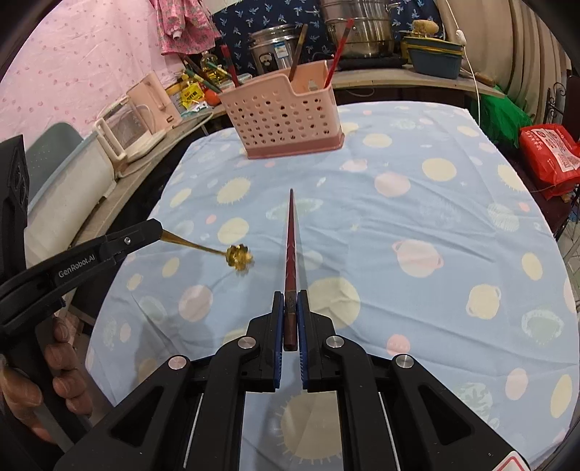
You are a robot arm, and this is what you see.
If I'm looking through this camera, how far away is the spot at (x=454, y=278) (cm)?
16 cm
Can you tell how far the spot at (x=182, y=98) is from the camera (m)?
0.78 m
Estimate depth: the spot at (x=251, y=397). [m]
0.16 m
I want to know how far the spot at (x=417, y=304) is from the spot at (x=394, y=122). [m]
0.36 m
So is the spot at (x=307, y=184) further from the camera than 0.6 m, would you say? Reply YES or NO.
NO
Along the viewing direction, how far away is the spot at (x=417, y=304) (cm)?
16 cm
